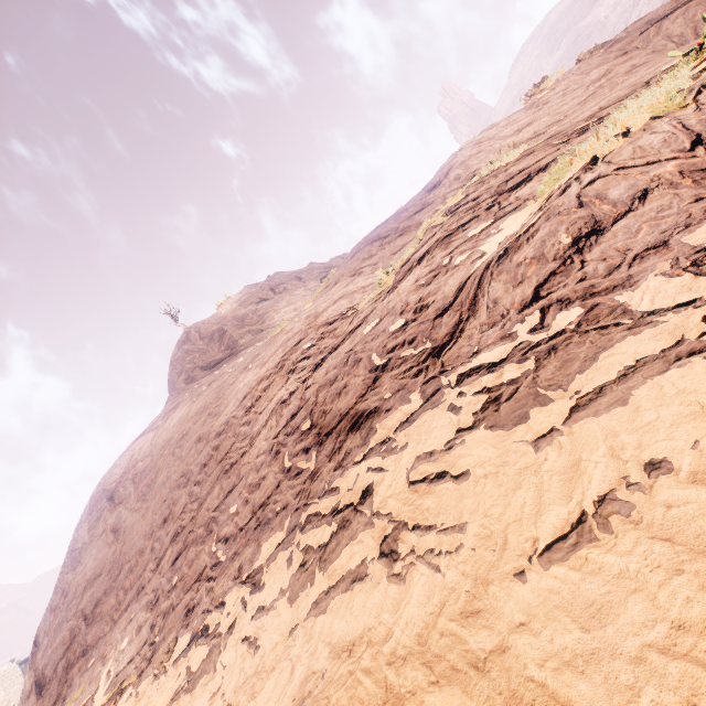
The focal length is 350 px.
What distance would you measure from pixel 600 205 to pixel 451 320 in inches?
89.5

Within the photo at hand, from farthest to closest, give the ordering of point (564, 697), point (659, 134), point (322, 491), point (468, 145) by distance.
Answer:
point (468, 145)
point (322, 491)
point (659, 134)
point (564, 697)

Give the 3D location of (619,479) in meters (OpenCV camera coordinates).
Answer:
(1.49, 0.70, 1.97)

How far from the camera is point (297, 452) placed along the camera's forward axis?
292 inches

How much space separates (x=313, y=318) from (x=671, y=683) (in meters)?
12.0

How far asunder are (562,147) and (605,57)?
8949mm

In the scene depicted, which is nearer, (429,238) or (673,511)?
(673,511)

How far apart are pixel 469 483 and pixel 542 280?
8.50ft

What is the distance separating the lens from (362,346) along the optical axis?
7754 millimetres

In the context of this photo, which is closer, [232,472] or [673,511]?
[673,511]

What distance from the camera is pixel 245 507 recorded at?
8.09 meters

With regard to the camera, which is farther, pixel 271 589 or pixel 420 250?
pixel 420 250

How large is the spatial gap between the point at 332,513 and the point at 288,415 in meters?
4.68

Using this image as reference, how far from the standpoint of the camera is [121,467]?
856 inches

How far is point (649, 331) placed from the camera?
268 cm

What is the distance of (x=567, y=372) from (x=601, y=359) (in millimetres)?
265

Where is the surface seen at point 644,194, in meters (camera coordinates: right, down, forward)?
(3.03, -1.64, 3.66)

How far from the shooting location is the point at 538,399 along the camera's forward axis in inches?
117

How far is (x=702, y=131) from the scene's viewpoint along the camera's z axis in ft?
11.8

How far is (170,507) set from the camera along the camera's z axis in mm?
13508

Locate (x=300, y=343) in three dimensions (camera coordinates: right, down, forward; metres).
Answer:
(-1.75, -0.31, 11.82)

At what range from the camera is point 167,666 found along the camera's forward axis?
6332 mm

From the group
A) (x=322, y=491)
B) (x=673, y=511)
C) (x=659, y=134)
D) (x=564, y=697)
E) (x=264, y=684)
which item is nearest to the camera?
(x=564, y=697)
